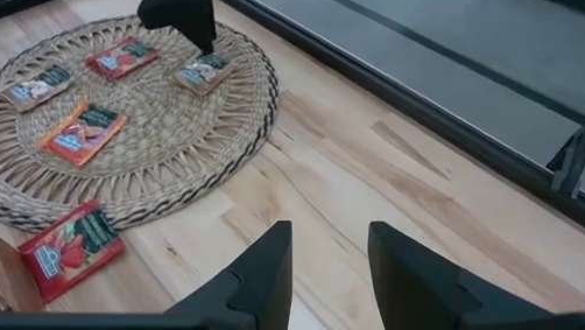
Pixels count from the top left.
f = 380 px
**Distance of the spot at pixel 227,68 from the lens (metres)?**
0.495m

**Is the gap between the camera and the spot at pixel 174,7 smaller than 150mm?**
no

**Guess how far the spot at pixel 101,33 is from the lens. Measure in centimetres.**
54.9cm

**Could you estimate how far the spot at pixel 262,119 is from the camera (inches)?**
17.3in

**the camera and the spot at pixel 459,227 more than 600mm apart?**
no

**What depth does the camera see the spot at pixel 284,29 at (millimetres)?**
545mm

